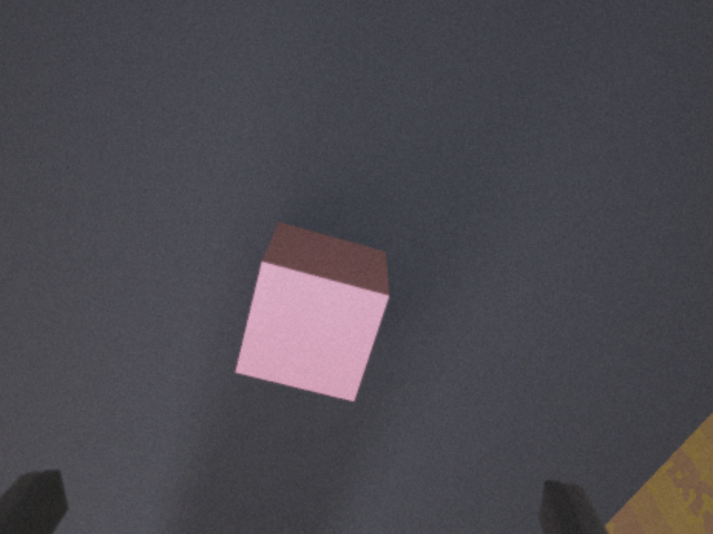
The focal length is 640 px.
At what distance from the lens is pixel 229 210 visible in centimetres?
22.8

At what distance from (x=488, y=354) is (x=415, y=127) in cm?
9.2

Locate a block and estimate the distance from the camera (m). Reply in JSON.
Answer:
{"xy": [315, 312], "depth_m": 0.197}

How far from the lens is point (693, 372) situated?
24.9 centimetres

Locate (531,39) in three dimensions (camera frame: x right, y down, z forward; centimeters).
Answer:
(5.6, -7.2, 20.6)

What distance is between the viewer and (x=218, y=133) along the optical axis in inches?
8.58

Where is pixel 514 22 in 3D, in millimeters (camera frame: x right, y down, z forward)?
(50, -77, 204)

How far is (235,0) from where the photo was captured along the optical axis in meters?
0.203

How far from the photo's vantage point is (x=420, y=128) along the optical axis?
21.6cm

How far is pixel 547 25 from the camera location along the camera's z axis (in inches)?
8.03

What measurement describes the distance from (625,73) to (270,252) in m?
0.129

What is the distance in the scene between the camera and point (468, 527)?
279 mm

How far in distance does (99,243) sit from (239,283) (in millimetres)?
52

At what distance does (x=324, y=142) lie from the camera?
21.8cm

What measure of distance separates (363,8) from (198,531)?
227mm
